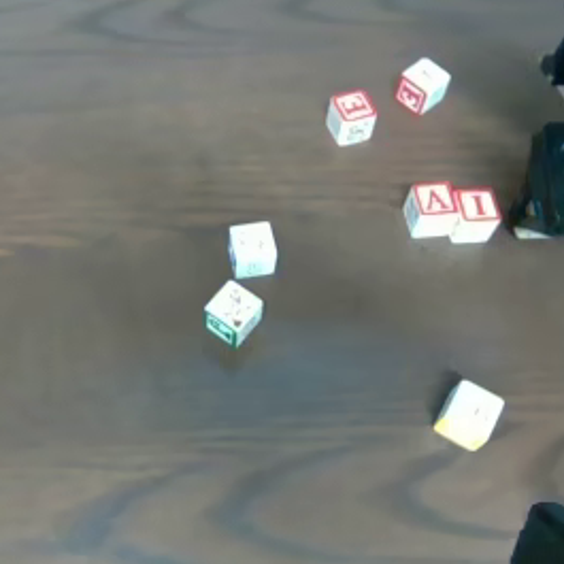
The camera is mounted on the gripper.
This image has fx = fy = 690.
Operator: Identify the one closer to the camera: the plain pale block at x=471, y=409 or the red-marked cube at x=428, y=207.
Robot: the plain pale block
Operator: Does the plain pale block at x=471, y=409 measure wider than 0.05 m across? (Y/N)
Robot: N
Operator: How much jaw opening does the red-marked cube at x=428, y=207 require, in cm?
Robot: 4 cm
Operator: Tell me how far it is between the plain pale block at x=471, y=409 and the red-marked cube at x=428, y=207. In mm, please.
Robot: 158 mm
